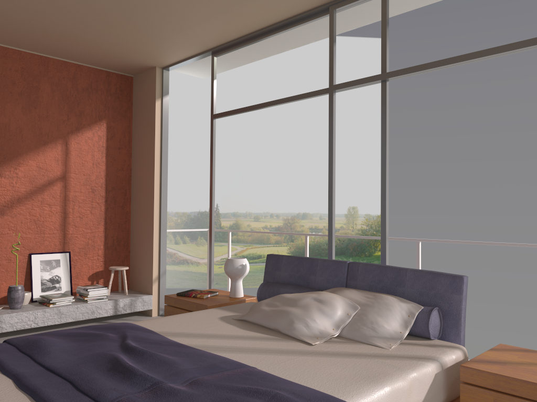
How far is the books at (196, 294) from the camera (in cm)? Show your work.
Opposite edges: (176, 293), (218, 294)
True size ≈ 37.3 cm
Apparent size = √((218 - 176)² + (294 - 293)²) = 42 px
Focal length ≈ 470 px
Depth = focal length · true size / apparent size = 470 · 37.3 / 42 = 417.4 cm
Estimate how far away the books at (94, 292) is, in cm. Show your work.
Opposite edges: (76, 292), (108, 291)
True size ≈ 37.9 cm
Apparent size = √((108 - 76)² + (292 - 291)²) = 32 px
Depth = focal length · true size / apparent size = 470 · 37.9 / 32 = 556.7 cm
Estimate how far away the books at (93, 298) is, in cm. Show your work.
Opposite edges: (76, 297), (107, 297)
True size ≈ 37.1 cm
Apparent size = 107 - 76 = 31 px
Depth = focal length · true size / apparent size = 470 · 37.1 / 31 = 562.5 cm
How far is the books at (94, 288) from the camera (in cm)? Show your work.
Opposite edges: (77, 289), (106, 286)
True size ≈ 34.3 cm
Apparent size = √((106 - 77)² + (289 - 286)²) = 29 px
Depth = focal length · true size / apparent size = 470 · 34.3 / 29 = 555.9 cm
